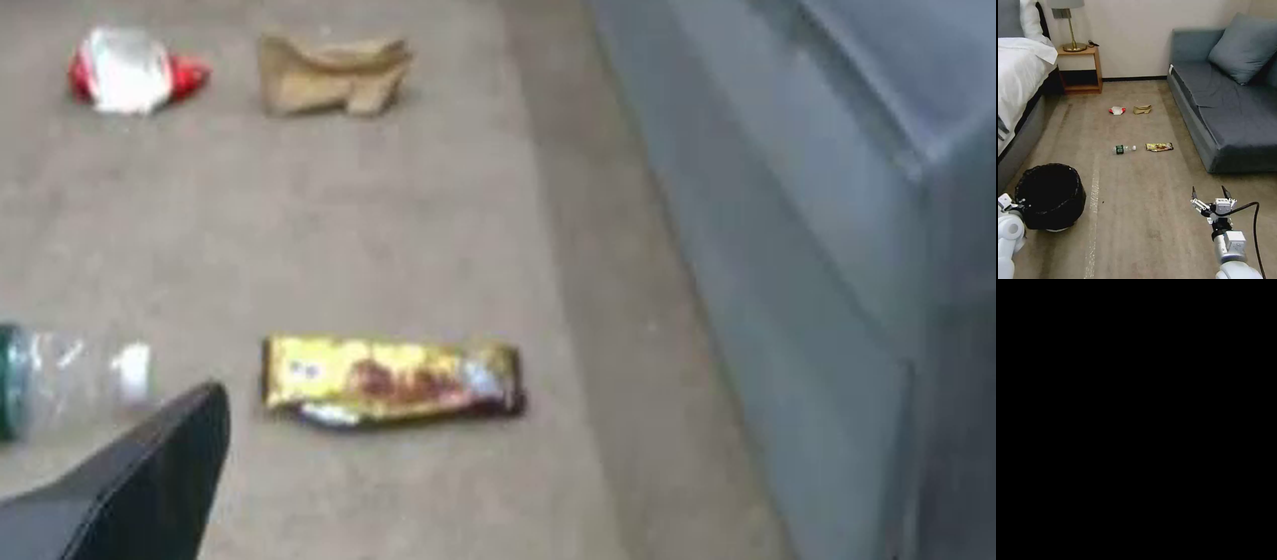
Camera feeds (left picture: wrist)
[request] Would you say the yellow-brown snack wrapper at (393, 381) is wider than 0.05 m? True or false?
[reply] true
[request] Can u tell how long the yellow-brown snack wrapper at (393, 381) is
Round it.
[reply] I make the yellow-brown snack wrapper at (393, 381) about 20 cm.
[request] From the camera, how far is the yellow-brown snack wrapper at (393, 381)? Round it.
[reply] It's about 78 cm away.
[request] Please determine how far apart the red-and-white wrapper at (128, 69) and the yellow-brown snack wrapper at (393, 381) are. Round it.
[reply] About 59 cm.
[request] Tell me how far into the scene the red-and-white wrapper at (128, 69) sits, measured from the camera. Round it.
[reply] Close to 117 cm.
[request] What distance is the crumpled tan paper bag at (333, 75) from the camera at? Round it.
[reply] 120 cm, roughly.
